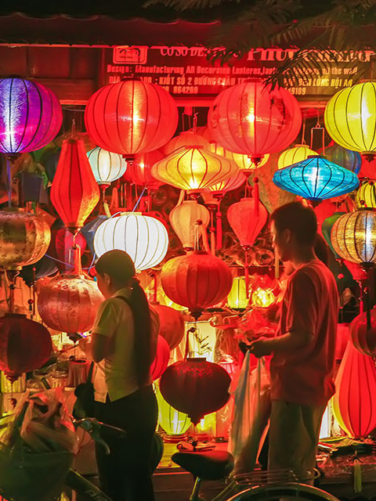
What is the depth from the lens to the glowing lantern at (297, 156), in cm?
696.1
